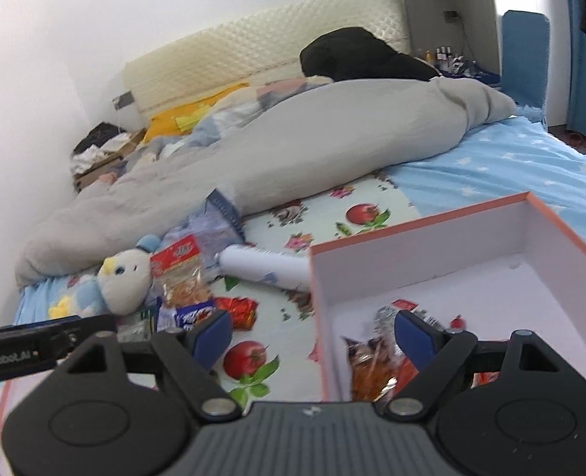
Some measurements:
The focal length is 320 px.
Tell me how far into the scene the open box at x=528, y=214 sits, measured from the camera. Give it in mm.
371
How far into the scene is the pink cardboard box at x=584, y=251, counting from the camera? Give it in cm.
25.7
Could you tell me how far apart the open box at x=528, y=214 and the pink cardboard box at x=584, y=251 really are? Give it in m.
0.125
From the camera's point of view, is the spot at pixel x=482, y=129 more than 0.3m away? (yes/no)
yes
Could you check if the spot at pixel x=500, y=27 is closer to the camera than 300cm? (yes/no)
yes
